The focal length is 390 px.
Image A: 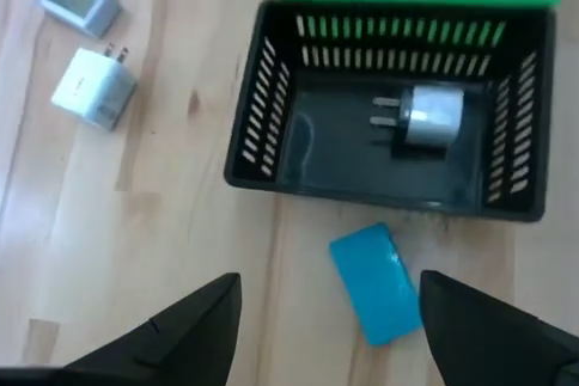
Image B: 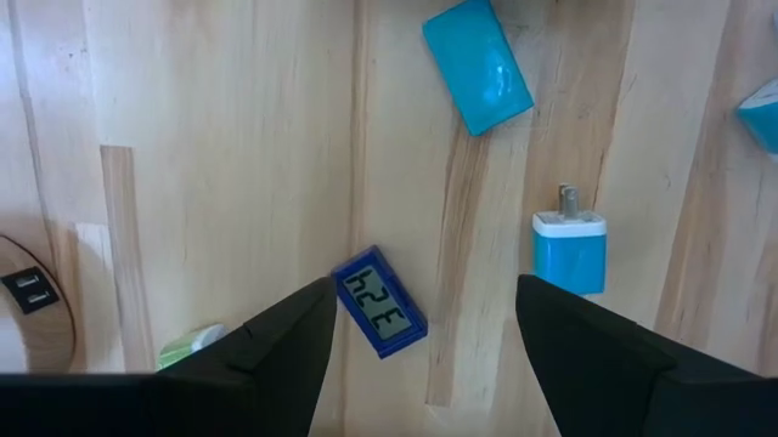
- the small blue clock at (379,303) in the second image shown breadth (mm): 36
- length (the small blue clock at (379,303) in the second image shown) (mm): 63
